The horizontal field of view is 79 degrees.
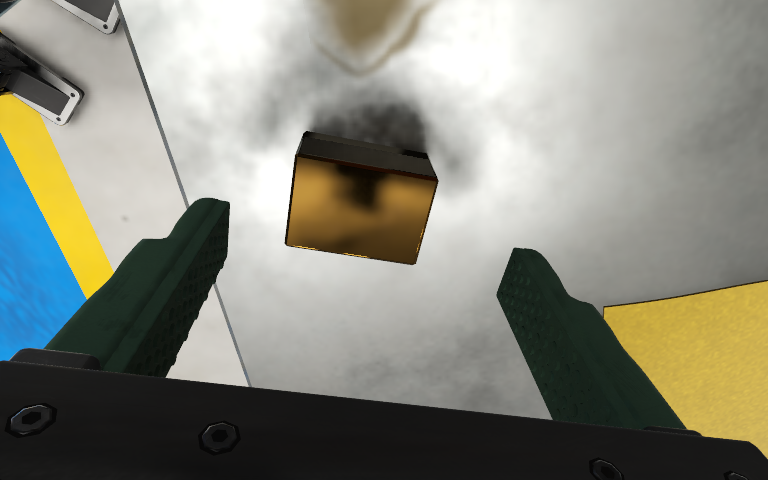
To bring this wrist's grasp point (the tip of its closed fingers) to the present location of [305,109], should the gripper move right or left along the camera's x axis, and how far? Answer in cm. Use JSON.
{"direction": "left", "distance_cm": 2.6}

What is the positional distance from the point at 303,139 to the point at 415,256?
60 millimetres

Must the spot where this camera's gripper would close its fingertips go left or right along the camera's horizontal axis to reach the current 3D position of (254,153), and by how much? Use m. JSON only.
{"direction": "left", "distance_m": 0.048}

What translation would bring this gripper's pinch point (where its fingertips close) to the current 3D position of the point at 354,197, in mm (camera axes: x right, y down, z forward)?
(-7, -19, 11)

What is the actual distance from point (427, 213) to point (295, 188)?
0.157 feet

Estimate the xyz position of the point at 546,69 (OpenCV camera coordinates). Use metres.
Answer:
(0.061, -0.064, 0.175)

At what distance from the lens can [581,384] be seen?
10.5cm

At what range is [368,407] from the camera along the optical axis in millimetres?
64

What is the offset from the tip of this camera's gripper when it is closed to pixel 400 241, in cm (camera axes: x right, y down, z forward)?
(1.0, -0.3, 2.0)

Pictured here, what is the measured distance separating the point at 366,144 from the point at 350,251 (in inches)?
1.67

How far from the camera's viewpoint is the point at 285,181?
0.629ft

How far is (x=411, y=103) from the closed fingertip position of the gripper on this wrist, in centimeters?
6.4

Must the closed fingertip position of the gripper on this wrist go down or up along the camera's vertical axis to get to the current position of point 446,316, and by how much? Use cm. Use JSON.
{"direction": "down", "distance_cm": 3.4}

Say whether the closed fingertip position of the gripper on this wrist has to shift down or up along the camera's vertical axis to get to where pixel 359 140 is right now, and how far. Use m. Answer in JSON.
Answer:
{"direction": "up", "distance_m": 0.043}

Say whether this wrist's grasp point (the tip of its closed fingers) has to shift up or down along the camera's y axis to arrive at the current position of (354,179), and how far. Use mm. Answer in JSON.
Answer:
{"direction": "up", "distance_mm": 25}

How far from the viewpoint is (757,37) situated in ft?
0.569

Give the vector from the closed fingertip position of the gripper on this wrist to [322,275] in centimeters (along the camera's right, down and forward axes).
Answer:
(-2.4, 1.3, 6.2)

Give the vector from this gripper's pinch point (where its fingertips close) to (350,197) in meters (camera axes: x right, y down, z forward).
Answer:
(-0.008, -0.019, 0.011)

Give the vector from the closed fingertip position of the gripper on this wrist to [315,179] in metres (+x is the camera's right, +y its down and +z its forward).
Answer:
(-0.020, -0.024, 0.007)

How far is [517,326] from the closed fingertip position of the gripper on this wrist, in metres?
0.051
